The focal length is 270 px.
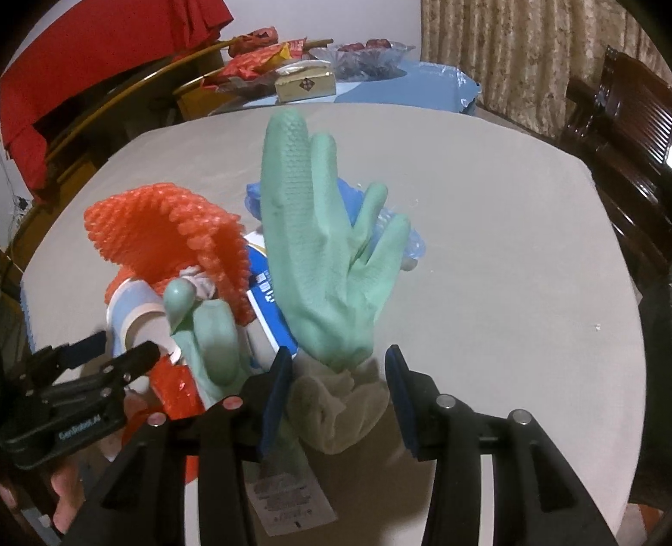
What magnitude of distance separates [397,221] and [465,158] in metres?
0.192

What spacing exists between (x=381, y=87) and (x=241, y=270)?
0.551 metres

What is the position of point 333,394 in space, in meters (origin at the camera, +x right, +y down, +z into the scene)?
(-0.001, 0.053, 0.108)

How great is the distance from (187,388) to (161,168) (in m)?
0.443

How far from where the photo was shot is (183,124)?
1.807ft

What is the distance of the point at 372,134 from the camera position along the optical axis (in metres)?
0.320

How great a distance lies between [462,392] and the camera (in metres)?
0.134

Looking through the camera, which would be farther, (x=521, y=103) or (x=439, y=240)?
(x=521, y=103)

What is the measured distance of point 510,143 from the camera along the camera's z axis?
0.290 meters

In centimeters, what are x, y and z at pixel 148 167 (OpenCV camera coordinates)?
(-38.9, -22.3, 41.6)

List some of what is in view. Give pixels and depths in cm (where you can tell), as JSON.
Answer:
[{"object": "black trash bag", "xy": [666, 378]}, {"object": "green rubber glove", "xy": [325, 258], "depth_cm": 11.5}, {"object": "gold box", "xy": [304, 83], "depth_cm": 42.6}, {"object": "dark wooden chair", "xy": [627, 120]}]

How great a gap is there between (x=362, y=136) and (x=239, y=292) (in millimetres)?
275

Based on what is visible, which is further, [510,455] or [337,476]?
[337,476]

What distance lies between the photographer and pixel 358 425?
4.02 inches

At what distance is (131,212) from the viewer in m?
0.122

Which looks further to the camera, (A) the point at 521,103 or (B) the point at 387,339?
(A) the point at 521,103

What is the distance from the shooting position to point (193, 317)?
0.415 ft

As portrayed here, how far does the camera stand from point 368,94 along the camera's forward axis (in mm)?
439
